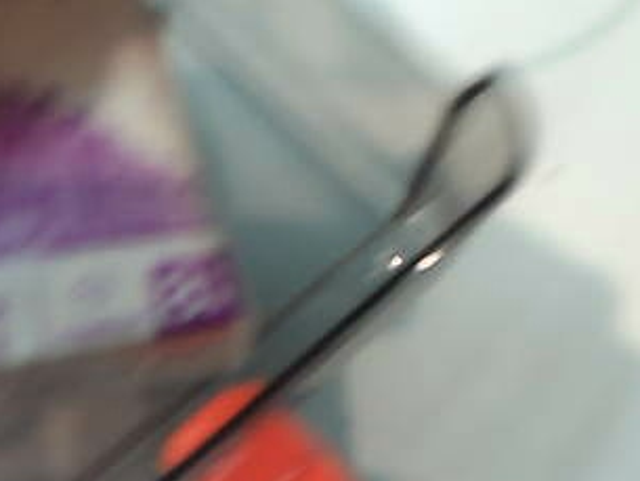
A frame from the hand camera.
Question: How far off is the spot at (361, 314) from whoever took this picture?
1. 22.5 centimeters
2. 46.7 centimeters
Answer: 1

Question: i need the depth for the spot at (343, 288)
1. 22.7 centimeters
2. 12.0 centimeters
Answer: 1

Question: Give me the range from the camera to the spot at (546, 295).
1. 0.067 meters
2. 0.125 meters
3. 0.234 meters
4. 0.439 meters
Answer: 3

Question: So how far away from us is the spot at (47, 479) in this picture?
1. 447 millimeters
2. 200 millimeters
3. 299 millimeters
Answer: 2

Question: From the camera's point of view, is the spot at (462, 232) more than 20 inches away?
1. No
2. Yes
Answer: 1

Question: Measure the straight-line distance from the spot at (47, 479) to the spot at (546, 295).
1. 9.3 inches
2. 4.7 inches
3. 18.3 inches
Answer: 2

